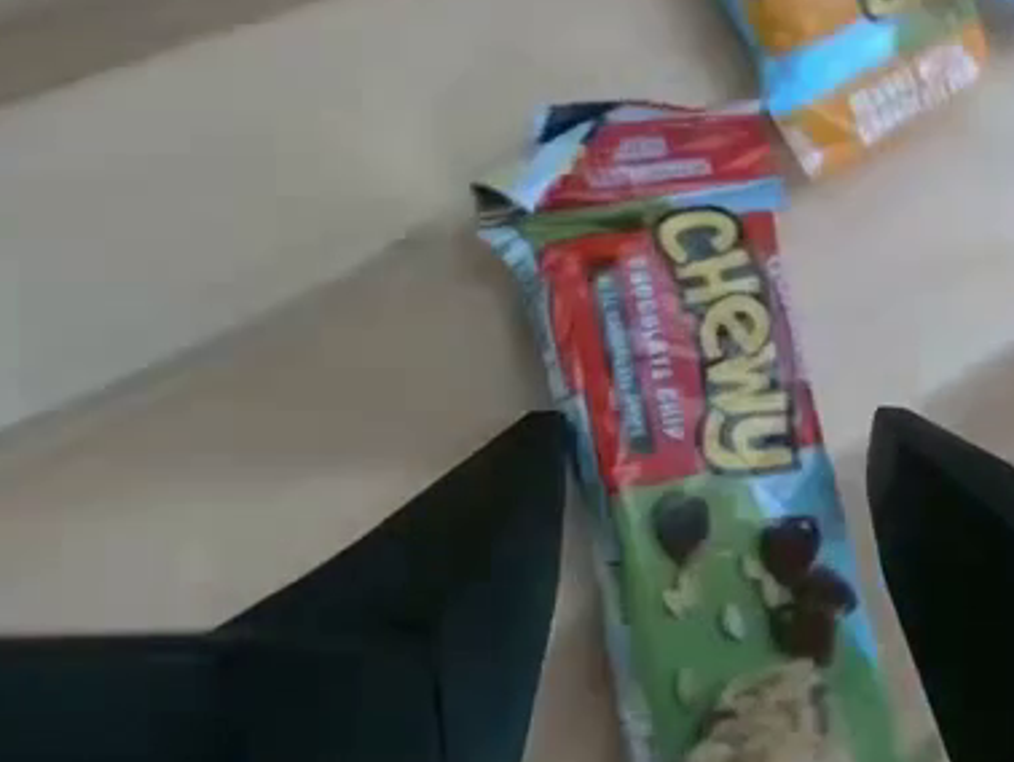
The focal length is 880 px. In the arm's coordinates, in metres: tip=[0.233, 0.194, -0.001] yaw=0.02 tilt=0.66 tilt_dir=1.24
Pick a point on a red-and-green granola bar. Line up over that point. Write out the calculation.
Red-and-green granola bar: pixel (688, 454)
Going straight down, the gripper lands at: (718, 443)
Offset right in the image ≈ -0.006 m
Offset up in the image ≈ -0.002 m
Image right, in the arm's axes = (cos(yaw), sin(yaw)) = (cos(0.02), sin(0.02)) = (1.000, 0.020)
Image up, in the arm's axes = (-sin(yaw), cos(yaw)) = (-0.020, 1.000)
Move = offset right * image right + offset up * image up = -0.006 * (1.000, 0.020) + (-0.002) * (-0.020, 1.000) = (-0.006, -0.002) m
Target = tip + move = (0.233, 0.194) + (-0.006, -0.002) = (0.227, 0.192) m
Length of the move = sqrt((-0.006)^2 + (-0.002)^2) = 0.006 m
Already lined up (within 0.02 m)? 0.006 < 0.02, so yes
